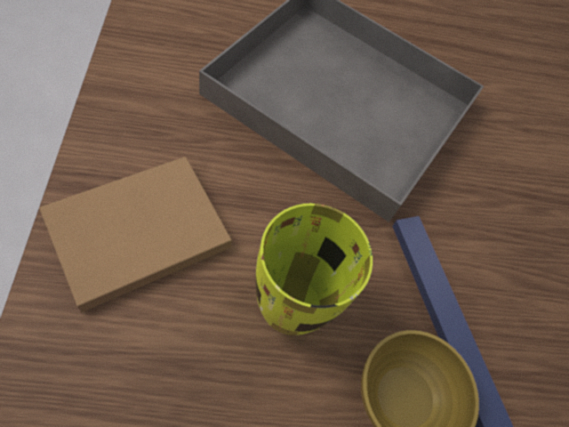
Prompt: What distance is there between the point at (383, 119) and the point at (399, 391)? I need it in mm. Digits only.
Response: 348

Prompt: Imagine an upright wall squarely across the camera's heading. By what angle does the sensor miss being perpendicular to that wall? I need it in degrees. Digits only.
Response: 30

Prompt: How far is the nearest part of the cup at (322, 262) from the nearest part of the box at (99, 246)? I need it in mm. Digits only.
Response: 53

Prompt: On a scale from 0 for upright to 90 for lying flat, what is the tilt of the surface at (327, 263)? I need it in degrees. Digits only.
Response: 8

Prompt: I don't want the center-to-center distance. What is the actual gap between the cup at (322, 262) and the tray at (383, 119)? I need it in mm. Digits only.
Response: 114

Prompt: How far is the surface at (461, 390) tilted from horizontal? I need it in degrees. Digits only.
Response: 66

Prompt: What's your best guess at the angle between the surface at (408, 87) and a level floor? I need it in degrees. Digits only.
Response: 0

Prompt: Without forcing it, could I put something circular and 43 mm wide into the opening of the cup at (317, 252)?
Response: Yes.

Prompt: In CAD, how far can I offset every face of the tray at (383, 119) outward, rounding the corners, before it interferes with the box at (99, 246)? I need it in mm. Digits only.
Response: 95

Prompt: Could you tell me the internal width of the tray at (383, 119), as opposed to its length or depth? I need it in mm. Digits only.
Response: 238

